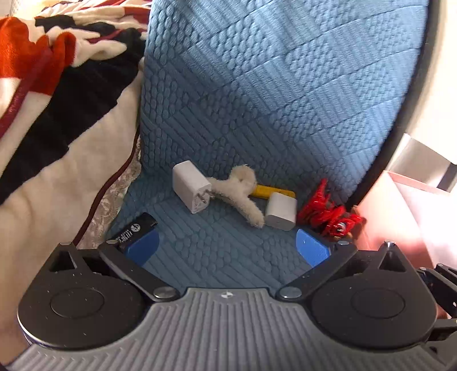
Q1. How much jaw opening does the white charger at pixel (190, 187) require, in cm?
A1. I'd say 4.7 cm.

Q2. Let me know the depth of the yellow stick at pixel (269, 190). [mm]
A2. Maybe 321 mm.

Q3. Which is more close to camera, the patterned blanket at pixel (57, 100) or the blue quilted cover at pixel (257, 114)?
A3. Going with the patterned blanket.

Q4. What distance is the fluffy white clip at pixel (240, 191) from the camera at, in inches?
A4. About 11.2 in.

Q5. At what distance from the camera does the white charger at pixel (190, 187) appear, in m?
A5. About 0.272 m.

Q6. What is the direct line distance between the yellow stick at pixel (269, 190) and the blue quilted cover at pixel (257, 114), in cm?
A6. The distance is about 12.0 cm.

